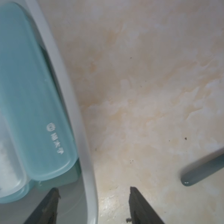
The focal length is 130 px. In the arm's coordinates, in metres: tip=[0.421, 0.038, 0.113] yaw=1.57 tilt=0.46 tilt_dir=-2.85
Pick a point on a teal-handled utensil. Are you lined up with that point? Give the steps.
Teal-handled utensil: pixel (212, 166)
Where the gripper would land: (104, 149)
Gap right in the image ~ 0.150 m
Gap up in the image ~ -0.016 m
Image right, in the arm's axes = (cos(yaw), sin(yaw)) = (cos(1.57), sin(1.57)) = (0.001, 1.000)
Image up, in the arm's axes = (-sin(yaw), cos(yaw)) = (-1.000, 0.001)
Move = gap right * image right + gap up * image up = 0.150 * (0.001, 1.000) + (-0.016) * (-1.000, 0.001) = (0.016, 0.150) m
Target = tip + move = (0.421, 0.038) + (0.016, 0.150) = (0.437, 0.188) m
Distance to move = sqrt(0.016**2 + 0.150**2) = 0.151 m
Lined up (within 0.02 m)? 0.151 >= 0.02, so no
